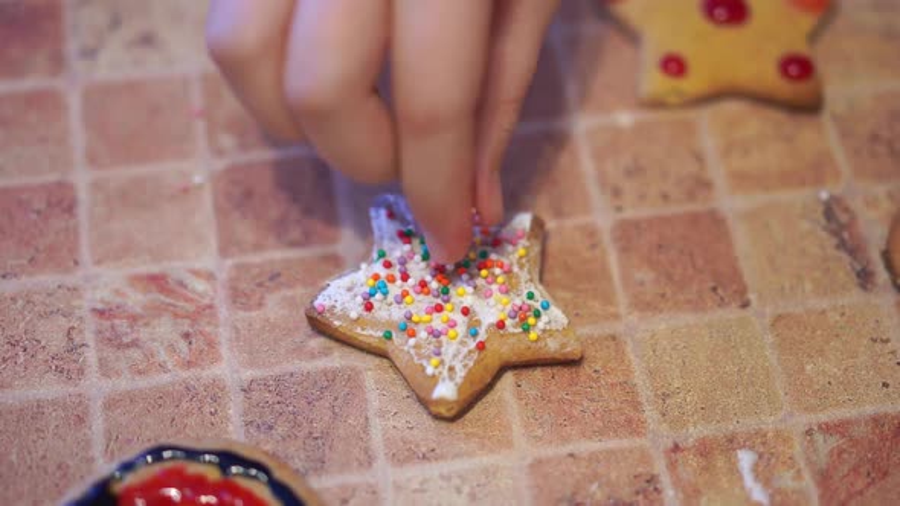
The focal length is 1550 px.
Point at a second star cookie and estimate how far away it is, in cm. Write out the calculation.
Position in the image: (447, 308)
Opposite edges: (319, 293), (569, 326)
Size in pixels = sqrt((569 - 319)**2 + (326 - 293)**2) = 252 px
Physical size ~ 6.8 cm
Distance from the camera = focal length * physical size / size in pixels = 1550 * 6.8 / 252 = 41.8 cm
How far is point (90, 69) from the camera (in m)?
0.474
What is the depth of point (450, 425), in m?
0.412
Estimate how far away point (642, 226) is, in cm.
44.9
